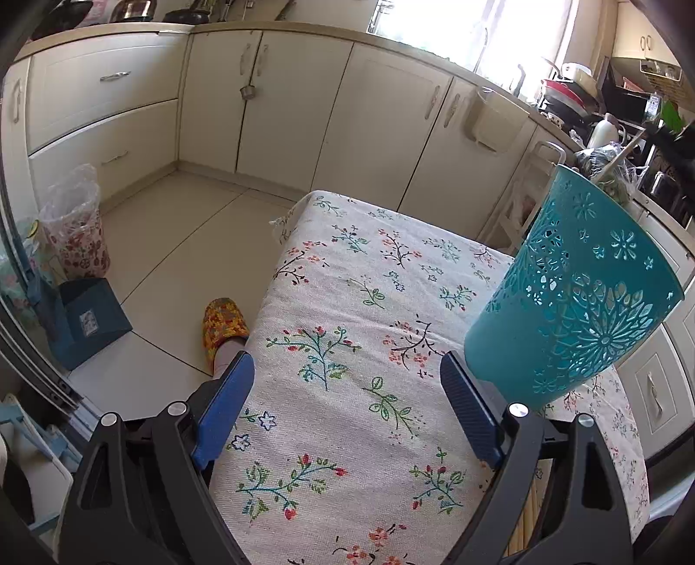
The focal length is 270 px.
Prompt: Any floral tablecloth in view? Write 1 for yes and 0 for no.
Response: 1

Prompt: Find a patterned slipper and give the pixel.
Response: (224, 324)

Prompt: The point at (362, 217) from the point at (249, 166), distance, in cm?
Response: 97.1 centimetres

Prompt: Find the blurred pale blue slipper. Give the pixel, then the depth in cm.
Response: no blurred pale blue slipper visible

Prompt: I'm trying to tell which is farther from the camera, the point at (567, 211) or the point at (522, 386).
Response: the point at (522, 386)

